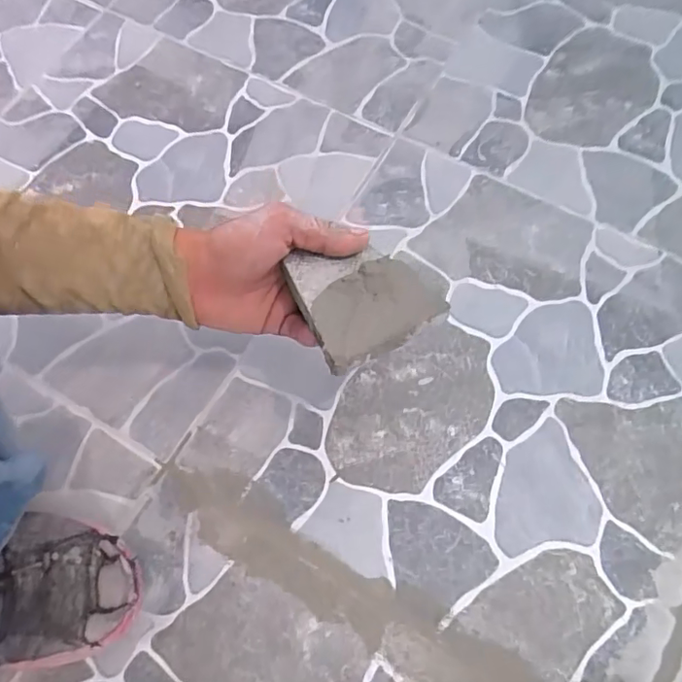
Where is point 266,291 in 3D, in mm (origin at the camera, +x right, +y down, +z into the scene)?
(-53, -34, 392)

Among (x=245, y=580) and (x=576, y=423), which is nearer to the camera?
(x=245, y=580)

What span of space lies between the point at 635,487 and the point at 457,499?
14.3 cm

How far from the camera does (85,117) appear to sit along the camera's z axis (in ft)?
1.99

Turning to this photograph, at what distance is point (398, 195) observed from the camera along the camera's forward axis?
0.56 m

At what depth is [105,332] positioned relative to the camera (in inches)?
20.21

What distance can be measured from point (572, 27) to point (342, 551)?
619 mm

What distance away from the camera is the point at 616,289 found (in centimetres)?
51.6

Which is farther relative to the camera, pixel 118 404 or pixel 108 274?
pixel 118 404

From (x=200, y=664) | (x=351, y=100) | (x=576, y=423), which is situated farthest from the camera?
(x=351, y=100)

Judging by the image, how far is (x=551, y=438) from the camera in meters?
0.46

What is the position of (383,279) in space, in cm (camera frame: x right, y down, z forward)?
(2.7, -4.0, 36.0)

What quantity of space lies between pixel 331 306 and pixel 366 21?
454mm

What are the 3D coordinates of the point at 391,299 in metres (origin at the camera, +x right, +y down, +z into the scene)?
(0.032, -0.026, 0.357)

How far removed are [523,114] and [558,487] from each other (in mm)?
386

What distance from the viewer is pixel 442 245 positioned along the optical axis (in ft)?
1.75

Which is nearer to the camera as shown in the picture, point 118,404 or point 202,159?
point 118,404

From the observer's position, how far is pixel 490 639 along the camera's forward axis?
0.41 metres

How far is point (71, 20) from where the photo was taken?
2.196ft

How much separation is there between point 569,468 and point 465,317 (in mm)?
154

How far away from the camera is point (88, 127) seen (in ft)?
1.98

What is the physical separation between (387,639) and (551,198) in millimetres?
425

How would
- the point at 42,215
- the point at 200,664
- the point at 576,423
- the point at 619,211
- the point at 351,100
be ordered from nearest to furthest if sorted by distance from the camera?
the point at 42,215
the point at 200,664
the point at 576,423
the point at 619,211
the point at 351,100
